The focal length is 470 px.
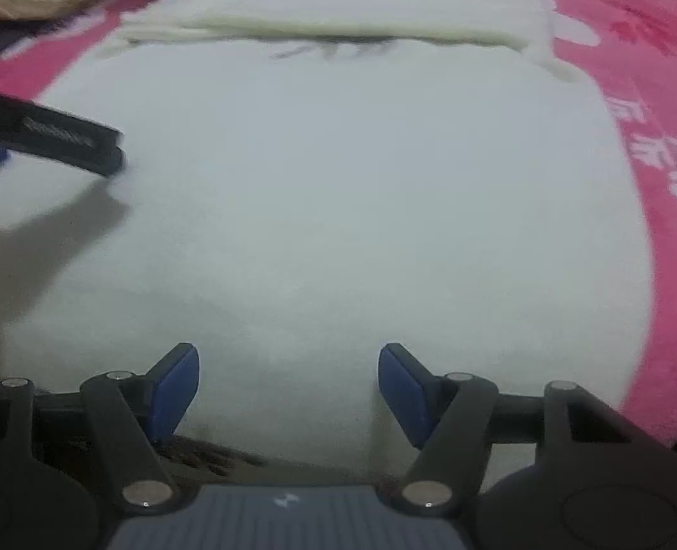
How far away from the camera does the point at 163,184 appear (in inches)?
9.15

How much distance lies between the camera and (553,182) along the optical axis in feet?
0.737

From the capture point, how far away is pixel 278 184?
229mm

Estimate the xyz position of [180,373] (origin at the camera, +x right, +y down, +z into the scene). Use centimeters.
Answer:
(-3.8, 2.4, 11.0)

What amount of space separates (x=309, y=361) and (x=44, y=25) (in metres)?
0.651

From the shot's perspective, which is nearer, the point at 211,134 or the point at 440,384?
the point at 440,384

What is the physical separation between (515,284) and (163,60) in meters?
0.329

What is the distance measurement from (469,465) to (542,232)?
162mm

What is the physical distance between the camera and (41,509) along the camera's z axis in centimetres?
4.7

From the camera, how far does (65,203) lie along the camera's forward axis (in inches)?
8.90

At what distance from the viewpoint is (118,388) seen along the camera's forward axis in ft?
0.280

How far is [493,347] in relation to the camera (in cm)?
16.9

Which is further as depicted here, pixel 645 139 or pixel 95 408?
pixel 645 139

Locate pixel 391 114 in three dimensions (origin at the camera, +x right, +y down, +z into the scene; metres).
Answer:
(0.033, -0.094, 0.270)

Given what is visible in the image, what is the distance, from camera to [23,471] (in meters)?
0.053

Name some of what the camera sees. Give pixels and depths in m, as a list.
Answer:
- white garment [310, 183]: 0.229 m

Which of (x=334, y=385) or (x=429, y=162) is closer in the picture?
(x=334, y=385)

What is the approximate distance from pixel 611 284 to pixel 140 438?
19.1cm
